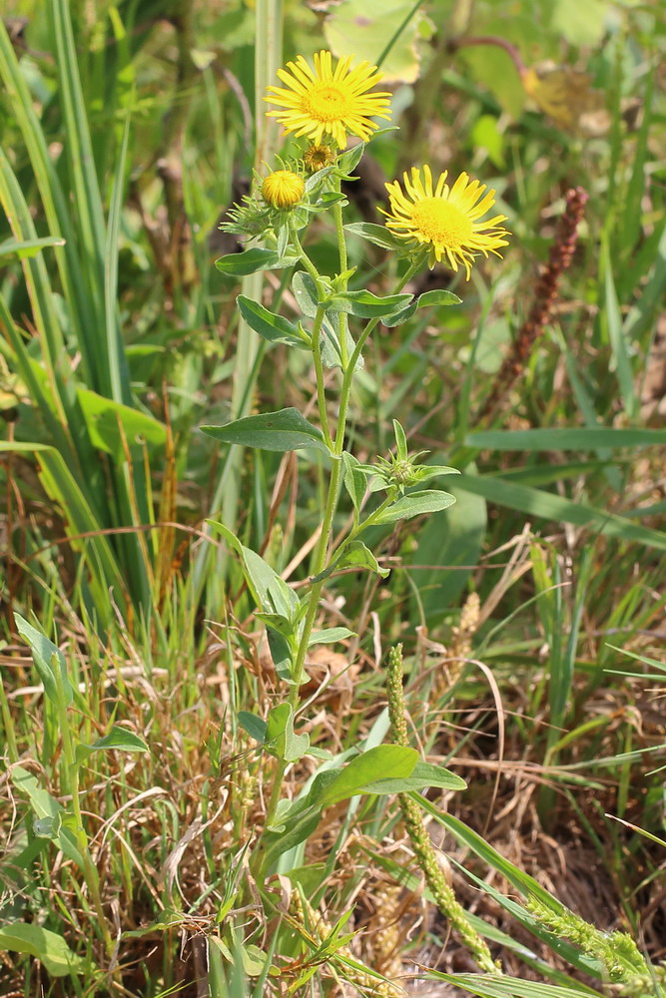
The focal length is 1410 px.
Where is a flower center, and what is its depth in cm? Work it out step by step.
Location: (441, 223)
Endpoints: (412, 206), (469, 239)
Size in the image = sqrt((469 - 412)**2 + (239 - 206)**2) = 66 px
Real size ~ 1.7 cm
Distance = focal length * real size / size in the image = 1410 * 1.7 / 66 = 36.3 cm
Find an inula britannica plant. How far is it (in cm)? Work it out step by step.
Location: (289, 429)
Endpoints: (282, 869), (344, 59)
Size in the image = sqrt((344 - 282)**2 + (869 - 59)**2) = 812 px
Real size ~ 21.8 cm
Distance = focal length * real size / size in the image = 1410 * 21.8 / 812 = 37.9 cm
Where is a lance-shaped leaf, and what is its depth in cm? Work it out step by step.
Location: (271, 431)
Endpoints: (202, 429), (323, 434)
Size in the image = sqrt((323 - 202)**2 + (434 - 429)**2) = 121 px
Real size ~ 3.2 cm
Distance = focal length * real size / size in the image = 1410 * 3.2 / 121 = 37.3 cm
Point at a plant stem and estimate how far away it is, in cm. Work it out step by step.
Location: (77, 817)
Endpoints: (53, 671), (116, 979)
Size in the image = sqrt((116 - 53)**2 + (979 - 671)**2) = 314 px
Real size ~ 9.2 cm
Distance = focal length * real size / size in the image = 1410 * 9.2 / 314 = 41.3 cm
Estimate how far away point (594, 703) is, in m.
0.528
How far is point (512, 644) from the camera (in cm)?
55.3
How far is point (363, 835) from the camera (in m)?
0.453
